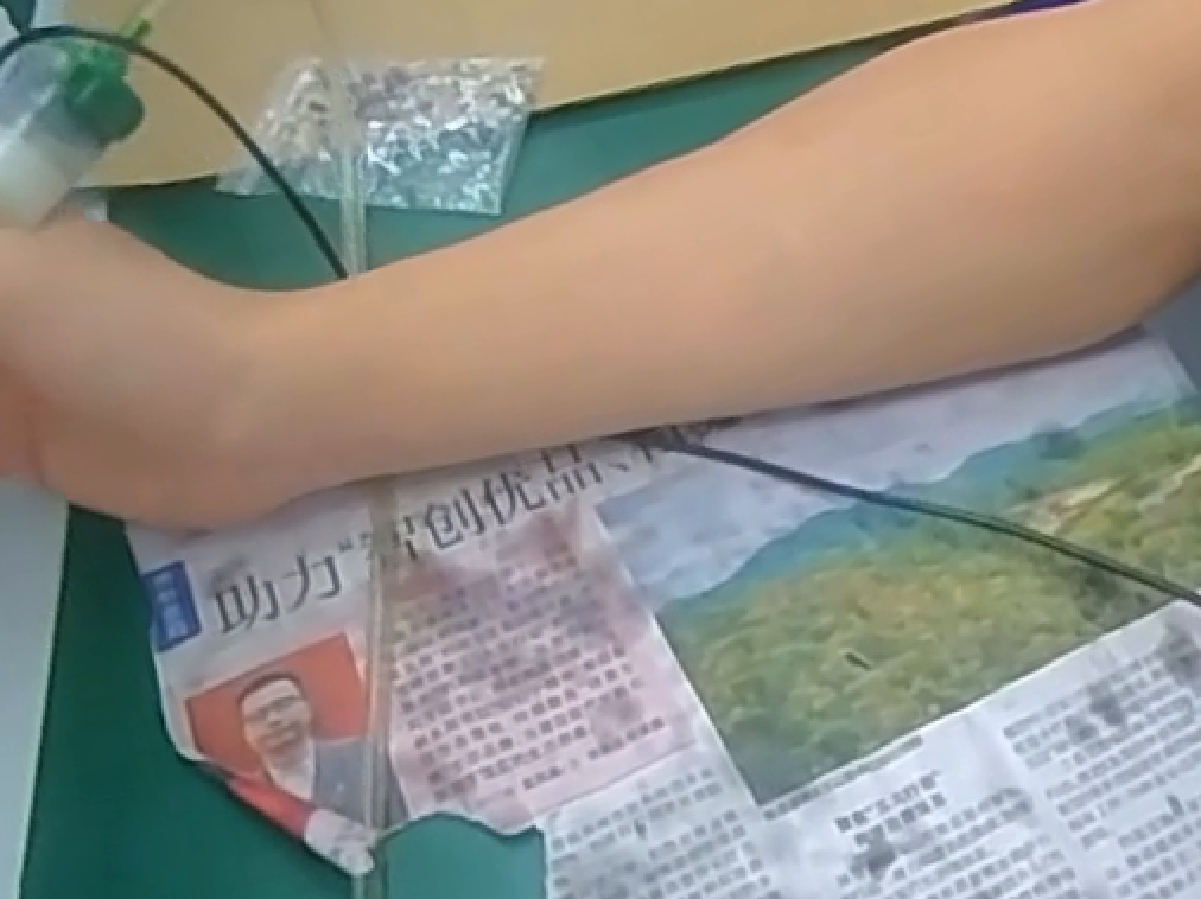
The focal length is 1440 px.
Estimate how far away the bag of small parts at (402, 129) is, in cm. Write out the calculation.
Edge pixels: (260, 118), (522, 141)
True size: about 9.0 cm
Size in pixels = sqrt((522 - 260)^2 + (141 - 118)^2) = 263 px
Depth = focal length * true size / size in pixels = 1440 * 9.0 / 263 = 49.3 cm
